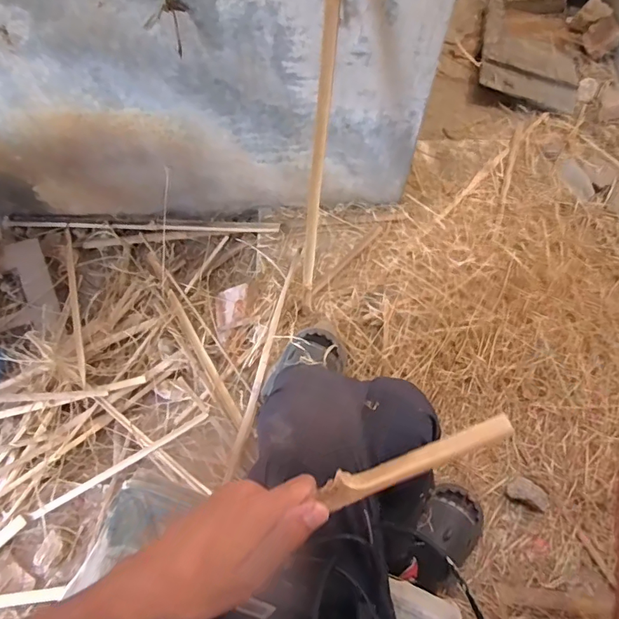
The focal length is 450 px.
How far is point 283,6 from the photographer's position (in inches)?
27.55

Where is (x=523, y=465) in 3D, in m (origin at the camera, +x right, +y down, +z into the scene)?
(0.434, 0.316, 0.920)

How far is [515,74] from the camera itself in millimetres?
1292

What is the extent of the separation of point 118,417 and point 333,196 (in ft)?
2.350

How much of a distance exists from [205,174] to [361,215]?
0.391 m

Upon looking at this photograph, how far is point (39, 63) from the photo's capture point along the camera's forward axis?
76.5 cm

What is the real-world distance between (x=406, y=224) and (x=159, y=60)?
2.117 feet

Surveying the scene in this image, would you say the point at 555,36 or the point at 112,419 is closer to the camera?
the point at 112,419

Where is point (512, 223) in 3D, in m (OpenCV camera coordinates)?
(0.500, -0.212, 1.116)

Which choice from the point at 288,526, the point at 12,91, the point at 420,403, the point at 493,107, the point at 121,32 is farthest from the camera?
the point at 493,107

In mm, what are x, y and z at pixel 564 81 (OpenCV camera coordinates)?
(729, -652, 1294)

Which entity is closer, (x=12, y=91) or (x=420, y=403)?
(x=420, y=403)

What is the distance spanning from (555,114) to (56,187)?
1.327 metres

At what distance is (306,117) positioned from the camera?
89.5 cm

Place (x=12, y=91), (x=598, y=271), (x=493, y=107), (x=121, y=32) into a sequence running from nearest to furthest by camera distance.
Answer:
1. (x=121, y=32)
2. (x=12, y=91)
3. (x=598, y=271)
4. (x=493, y=107)

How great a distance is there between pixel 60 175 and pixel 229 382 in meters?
0.630

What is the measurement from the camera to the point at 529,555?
0.864 meters

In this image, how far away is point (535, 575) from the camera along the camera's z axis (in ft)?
2.789

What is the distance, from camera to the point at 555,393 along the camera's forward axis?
0.961 m

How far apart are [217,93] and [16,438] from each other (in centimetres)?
81.0

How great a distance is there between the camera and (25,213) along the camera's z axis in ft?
3.728

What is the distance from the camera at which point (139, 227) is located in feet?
3.773

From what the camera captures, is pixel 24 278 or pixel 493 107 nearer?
pixel 24 278
